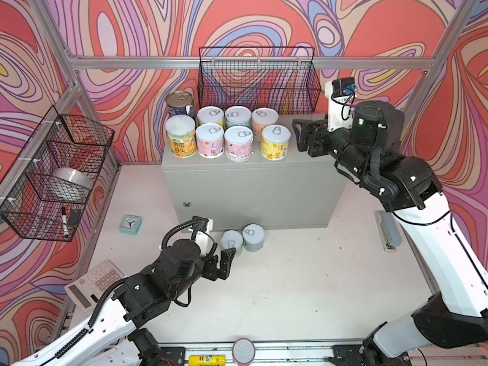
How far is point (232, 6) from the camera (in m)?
0.830
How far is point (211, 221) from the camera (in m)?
0.658
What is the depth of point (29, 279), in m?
0.752
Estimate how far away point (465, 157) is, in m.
0.818
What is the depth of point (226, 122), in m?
0.785
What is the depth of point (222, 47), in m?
0.910
